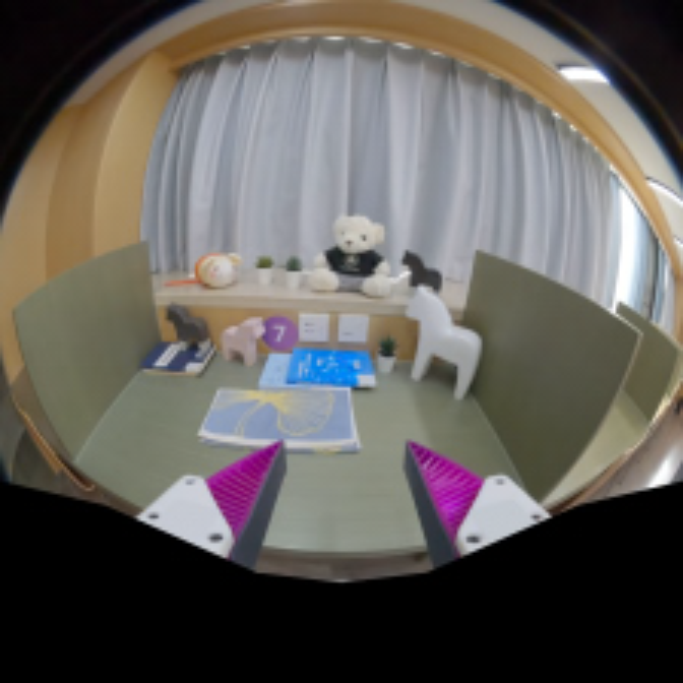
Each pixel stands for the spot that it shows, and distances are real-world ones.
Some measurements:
<question>Work out how far the spot at pixel 257,303 is from the spot at pixel 291,181. No need to be exact.</question>
<answer>around 26 in</answer>
<question>How far is the spot at pixel 291,208 to the spot at pixel 294,175? No need to be exact.</question>
<answer>around 6 in</answer>
<question>Tell me the distance from the viewpoint to the spot at pixel 437,144. No need to be exact.</question>
<answer>around 36 in</answer>
<question>the depth at the spot at pixel 291,208? No need to be exact.</question>
<answer>around 43 in</answer>
<question>What's the distance from my viewpoint to the spot at pixel 339,254? No need to be exact.</question>
<answer>around 31 in</answer>
<question>Is the spot at pixel 257,303 set back farther from the camera than the spot at pixel 294,175? (yes/no)</question>
<answer>no</answer>
